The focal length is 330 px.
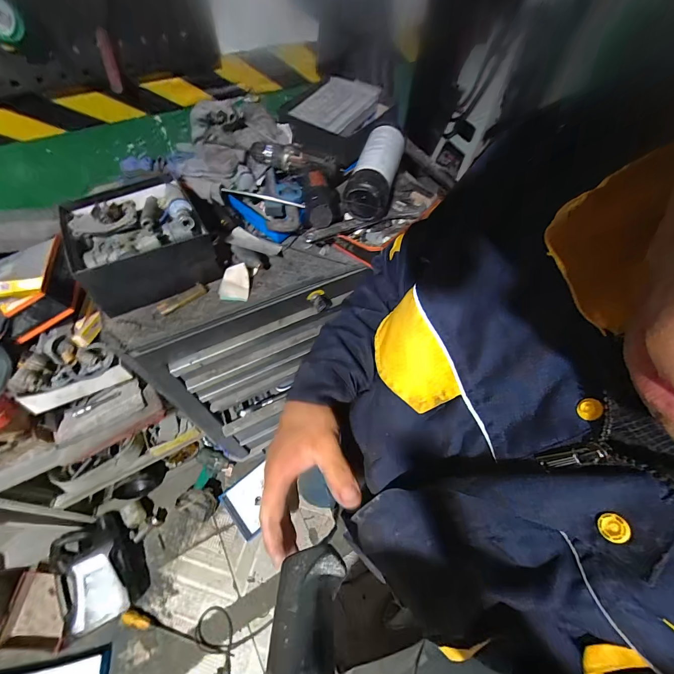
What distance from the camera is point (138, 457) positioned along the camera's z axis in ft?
3.498

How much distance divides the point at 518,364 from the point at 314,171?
569mm

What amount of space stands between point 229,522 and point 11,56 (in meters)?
1.464

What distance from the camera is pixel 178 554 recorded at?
1.230 meters

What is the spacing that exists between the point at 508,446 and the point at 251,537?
1.350 meters

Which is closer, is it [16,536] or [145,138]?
[145,138]

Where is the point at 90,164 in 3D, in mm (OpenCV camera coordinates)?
(-542, -378, 717)

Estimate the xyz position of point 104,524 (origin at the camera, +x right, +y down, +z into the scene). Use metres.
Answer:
(-0.837, 0.672, 1.172)

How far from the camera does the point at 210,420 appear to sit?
2.902 feet

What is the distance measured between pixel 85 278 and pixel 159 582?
4.003 ft

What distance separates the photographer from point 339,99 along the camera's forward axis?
73.9cm

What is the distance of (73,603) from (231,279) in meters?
1.288

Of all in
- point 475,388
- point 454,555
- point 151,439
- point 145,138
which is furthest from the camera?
point 151,439

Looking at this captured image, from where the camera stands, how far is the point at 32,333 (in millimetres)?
634

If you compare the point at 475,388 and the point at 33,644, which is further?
the point at 33,644

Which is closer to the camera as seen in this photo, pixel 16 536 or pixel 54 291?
pixel 54 291

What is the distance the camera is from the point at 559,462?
6.72 inches

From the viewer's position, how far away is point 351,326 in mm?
390

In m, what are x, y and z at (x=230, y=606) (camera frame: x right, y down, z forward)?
(-0.378, 0.959, 1.162)

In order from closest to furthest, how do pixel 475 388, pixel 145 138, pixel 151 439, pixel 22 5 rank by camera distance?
pixel 475 388 → pixel 22 5 → pixel 145 138 → pixel 151 439

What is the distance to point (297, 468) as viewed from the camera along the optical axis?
319 mm

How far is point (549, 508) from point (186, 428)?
1164mm

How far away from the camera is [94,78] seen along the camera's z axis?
618mm
